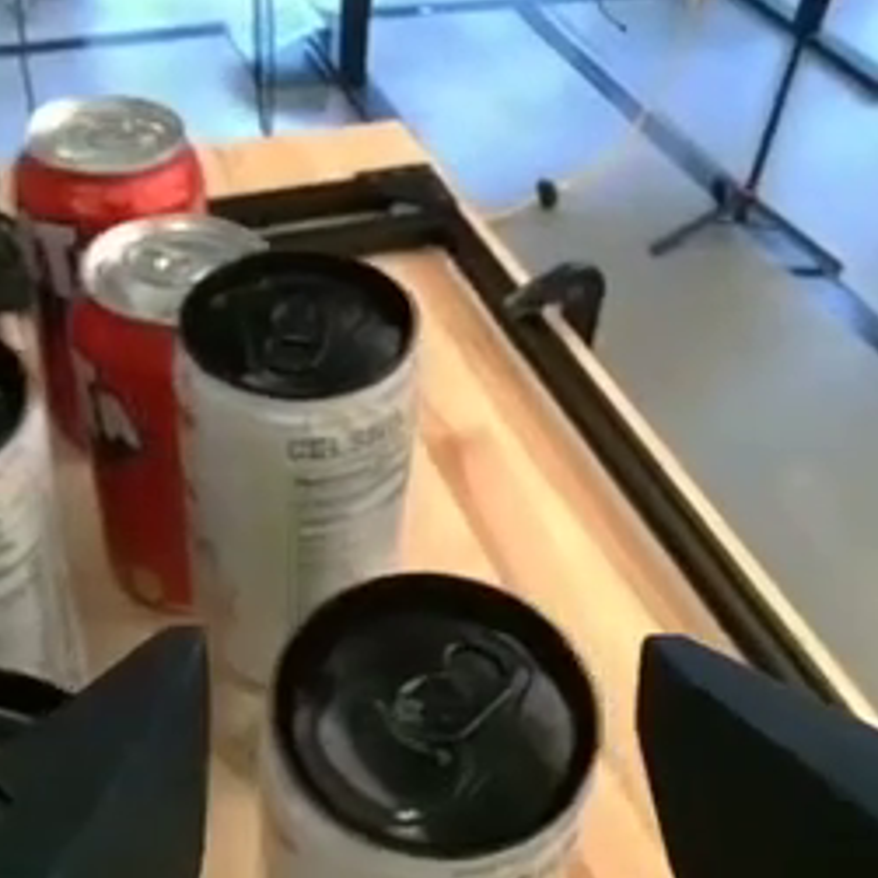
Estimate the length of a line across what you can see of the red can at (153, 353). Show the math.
Actual size ~ 11.6 cm
Edges: (110, 560), (182, 215)
Apparent size = sqrt((182 - 110)**2 + (560 - 215)**2) = 352 px
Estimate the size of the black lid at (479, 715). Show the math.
Actual size ~ 5.2 cm
Edges: (274, 715), (596, 715)
Apparent size = 596 - 274 = 322 px
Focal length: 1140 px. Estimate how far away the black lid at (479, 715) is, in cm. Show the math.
Depth = focal length * actual size / apparent size = 1140 * 5.2 / 322 = 18.4 cm
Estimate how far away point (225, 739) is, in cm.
33.5
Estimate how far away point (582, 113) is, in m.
2.842
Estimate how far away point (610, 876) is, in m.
0.484
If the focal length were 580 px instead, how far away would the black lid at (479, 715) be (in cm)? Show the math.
Depth = focal length * actual size / apparent size = 580 * 5.2 / 322 = 9.4 cm
